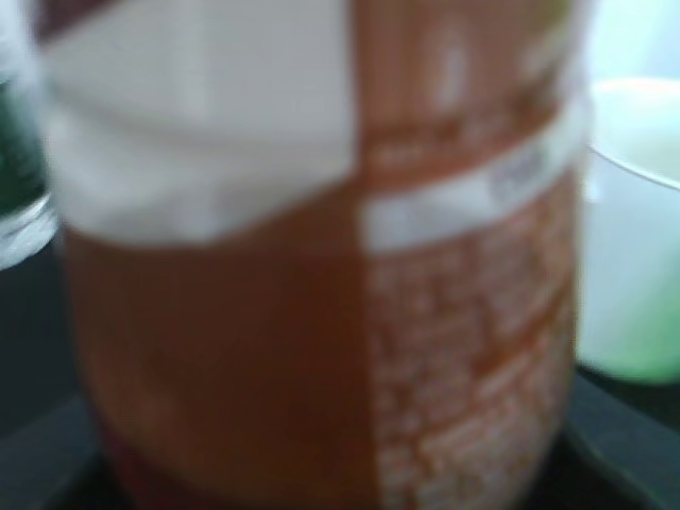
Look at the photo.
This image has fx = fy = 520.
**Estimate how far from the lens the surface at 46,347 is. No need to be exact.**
0.19 m

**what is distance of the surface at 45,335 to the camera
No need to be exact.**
0.20 m

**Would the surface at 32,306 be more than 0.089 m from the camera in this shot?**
Yes

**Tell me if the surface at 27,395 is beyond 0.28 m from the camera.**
No

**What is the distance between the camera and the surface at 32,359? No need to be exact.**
0.19 m

